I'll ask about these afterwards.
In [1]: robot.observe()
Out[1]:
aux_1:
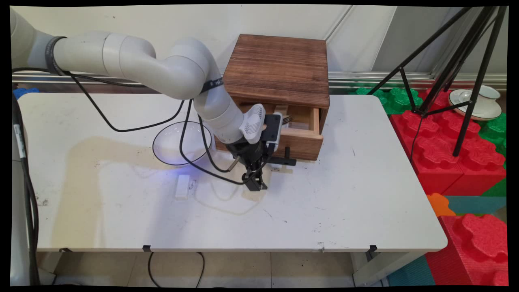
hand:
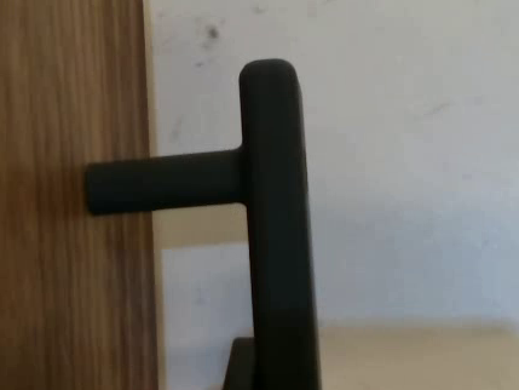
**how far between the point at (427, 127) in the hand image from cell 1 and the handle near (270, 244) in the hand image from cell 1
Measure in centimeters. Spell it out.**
ten centimetres

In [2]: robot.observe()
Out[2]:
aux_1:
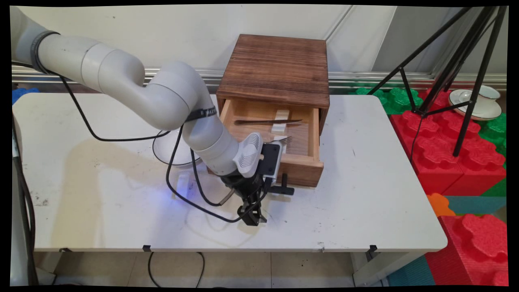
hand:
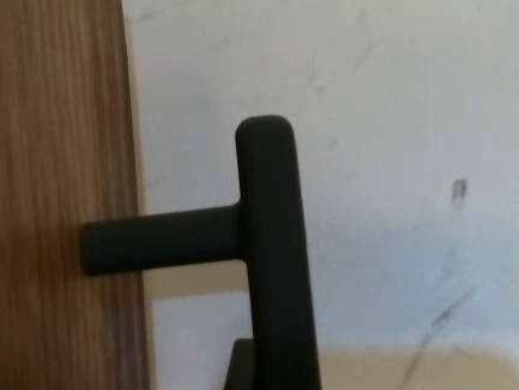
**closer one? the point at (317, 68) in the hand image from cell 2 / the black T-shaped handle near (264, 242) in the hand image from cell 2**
the black T-shaped handle near (264, 242) in the hand image from cell 2

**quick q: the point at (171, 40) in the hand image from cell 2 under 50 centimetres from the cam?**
yes

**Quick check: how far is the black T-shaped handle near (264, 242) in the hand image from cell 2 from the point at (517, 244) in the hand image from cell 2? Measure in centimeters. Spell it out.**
ten centimetres

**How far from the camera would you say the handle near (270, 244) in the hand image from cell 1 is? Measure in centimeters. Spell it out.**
seventeen centimetres

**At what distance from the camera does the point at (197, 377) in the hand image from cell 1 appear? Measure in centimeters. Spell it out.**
twenty-four centimetres

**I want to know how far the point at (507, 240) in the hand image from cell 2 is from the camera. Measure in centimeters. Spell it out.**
twenty-three centimetres

